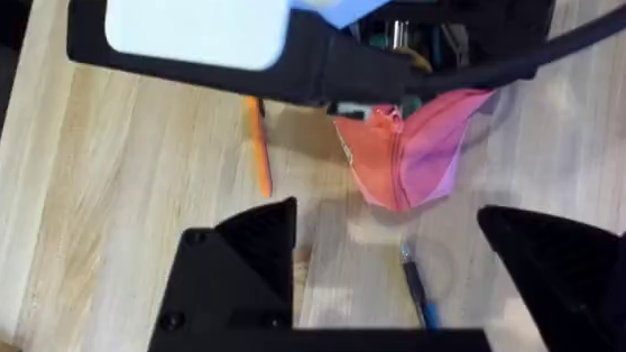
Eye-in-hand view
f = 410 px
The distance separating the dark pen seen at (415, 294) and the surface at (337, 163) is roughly 14 cm.
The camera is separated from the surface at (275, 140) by 41 cm.
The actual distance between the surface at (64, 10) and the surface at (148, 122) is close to 19 cm.
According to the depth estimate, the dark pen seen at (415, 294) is 35 cm from the camera.
